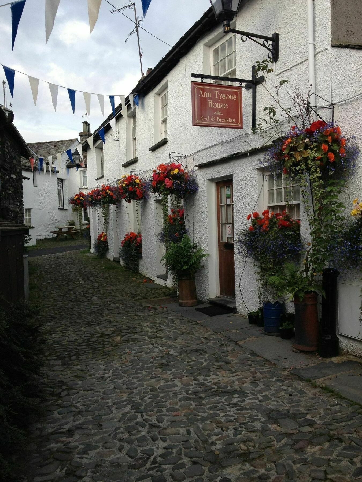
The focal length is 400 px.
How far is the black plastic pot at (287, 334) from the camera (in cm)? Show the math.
Edges: (280, 334), (293, 334)
True size ≈ 18.7 cm
Size in pixels = 293 − 280 = 13 px
Depth = focal length × true size ÷ size in pixels = 400 × 18.7 ÷ 13 = 575.4 cm
